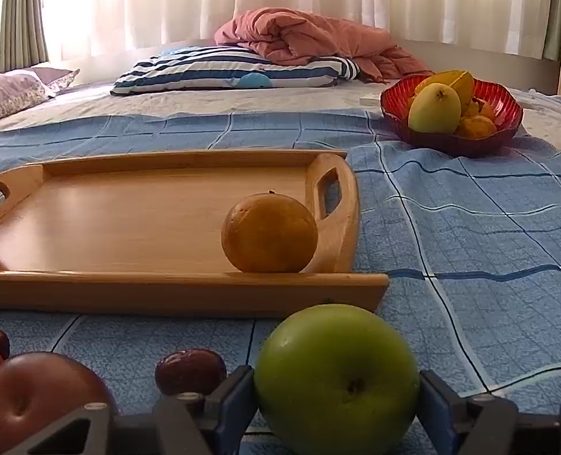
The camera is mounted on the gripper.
Query: What's the depth to the spot at pixel (78, 348)? Give it in centimeters.
Result: ~20.5 cm
Query: Is it more than 7.7 cm from the camera to the spot at pixel (529, 402)? Answer yes or no.
Result: yes
Query: is the spot at pixel (486, 432) further away than 10 cm from cam
Answer yes or no.
Result: no
Query: distance from the spot at pixel (78, 348) to the spot at pixel (489, 309)? Give it in centimeters.
Result: ~22.9 cm
Query: What's the camera depth reading for the spot at pixel (490, 377)? Give it in centimeters.
Result: ~16.7 cm
Query: Report the point-to-point distance between the spot at pixel (490, 377) and the spot at pixel (308, 421). Give it in centimeters.
Result: ~10.4 cm
